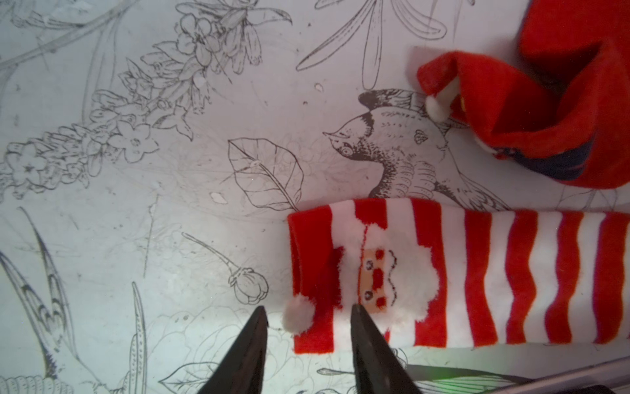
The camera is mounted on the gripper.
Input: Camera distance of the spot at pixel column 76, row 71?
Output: The camera is 106 mm from the spot at pixel column 76, row 71.
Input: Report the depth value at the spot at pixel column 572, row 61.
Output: Roughly 111 mm from the viewpoint.
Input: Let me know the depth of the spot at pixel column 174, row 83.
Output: I'd say 110 mm.
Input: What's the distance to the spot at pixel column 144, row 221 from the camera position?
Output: Around 116 mm.
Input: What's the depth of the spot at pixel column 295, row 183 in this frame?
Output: Maybe 121 mm.
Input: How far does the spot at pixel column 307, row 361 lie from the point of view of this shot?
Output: 133 mm.
